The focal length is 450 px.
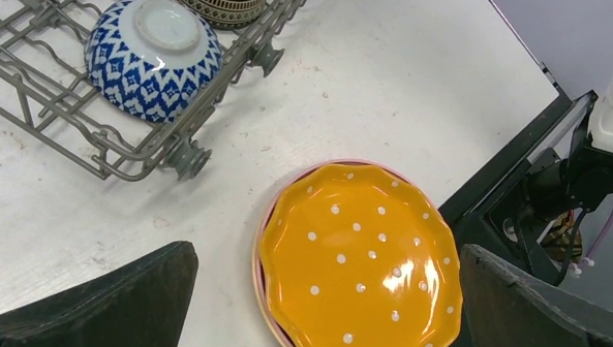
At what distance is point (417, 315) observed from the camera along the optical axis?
38.9 centimetres

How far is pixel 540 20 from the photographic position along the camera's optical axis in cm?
74.4

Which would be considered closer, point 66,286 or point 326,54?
point 66,286

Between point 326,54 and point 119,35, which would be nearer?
point 119,35

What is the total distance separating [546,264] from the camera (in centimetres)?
52.8

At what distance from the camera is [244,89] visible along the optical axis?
456 millimetres

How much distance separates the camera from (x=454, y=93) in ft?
1.930

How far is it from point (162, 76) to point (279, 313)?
0.686 feet

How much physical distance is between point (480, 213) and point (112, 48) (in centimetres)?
41.7

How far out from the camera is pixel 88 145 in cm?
37.5

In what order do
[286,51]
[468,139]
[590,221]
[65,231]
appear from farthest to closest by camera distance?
[590,221] > [468,139] > [286,51] > [65,231]

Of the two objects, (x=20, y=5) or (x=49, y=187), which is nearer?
(x=49, y=187)

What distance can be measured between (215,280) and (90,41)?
0.219 metres

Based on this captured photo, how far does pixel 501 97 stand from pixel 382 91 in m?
0.214

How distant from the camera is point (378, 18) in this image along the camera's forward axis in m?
0.586

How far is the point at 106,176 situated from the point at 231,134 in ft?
0.385

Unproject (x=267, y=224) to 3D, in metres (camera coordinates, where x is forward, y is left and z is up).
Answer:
(0.368, 0.031, -0.042)

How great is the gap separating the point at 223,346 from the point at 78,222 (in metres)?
0.145

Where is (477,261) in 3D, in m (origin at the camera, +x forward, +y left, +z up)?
(0.124, -0.049, -0.025)

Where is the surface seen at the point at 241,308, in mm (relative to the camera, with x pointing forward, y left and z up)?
(368, 53, -111)

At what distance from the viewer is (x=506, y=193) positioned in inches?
21.50

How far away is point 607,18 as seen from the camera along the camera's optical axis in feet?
2.200

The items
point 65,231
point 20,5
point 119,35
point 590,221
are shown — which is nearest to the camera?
point 65,231
